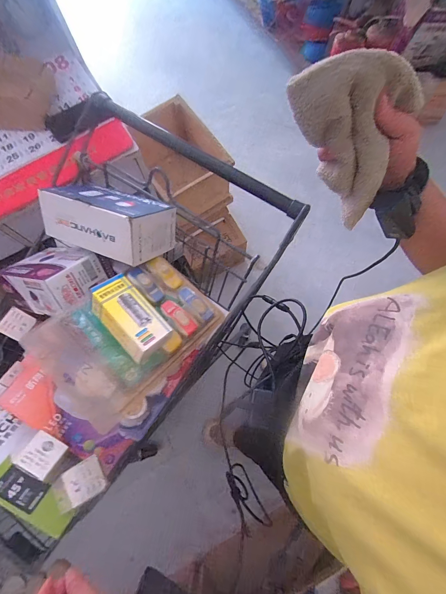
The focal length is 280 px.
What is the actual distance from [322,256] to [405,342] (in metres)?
1.345

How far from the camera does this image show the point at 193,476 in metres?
1.249

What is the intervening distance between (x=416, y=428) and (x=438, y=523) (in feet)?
0.166

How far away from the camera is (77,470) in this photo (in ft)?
1.458

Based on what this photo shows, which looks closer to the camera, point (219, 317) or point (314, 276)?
point (219, 317)

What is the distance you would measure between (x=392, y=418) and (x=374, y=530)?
0.073 m

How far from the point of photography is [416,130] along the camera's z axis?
0.296m

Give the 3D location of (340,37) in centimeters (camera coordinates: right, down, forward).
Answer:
(60.9, -134.2, 142.9)

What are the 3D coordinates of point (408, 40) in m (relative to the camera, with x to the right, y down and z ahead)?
(0.912, -1.265, 1.363)

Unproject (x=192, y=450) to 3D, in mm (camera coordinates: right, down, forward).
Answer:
(-140, 709, 1275)

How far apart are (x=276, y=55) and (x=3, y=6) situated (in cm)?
182.1

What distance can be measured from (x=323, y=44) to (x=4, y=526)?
2519 mm

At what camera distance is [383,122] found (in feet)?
0.948

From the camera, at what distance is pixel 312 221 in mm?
1572

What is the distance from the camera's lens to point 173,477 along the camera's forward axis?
1.246 m

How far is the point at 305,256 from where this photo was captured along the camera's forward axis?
1518mm

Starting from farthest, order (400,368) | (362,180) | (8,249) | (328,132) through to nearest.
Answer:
(8,249), (362,180), (328,132), (400,368)

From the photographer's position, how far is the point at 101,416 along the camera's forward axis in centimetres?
41.6

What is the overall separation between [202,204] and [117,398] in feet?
3.501

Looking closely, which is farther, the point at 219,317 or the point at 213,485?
the point at 213,485

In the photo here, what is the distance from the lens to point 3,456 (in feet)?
1.672

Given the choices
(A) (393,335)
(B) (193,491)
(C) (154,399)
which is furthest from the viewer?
(B) (193,491)

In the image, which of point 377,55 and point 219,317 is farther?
point 219,317
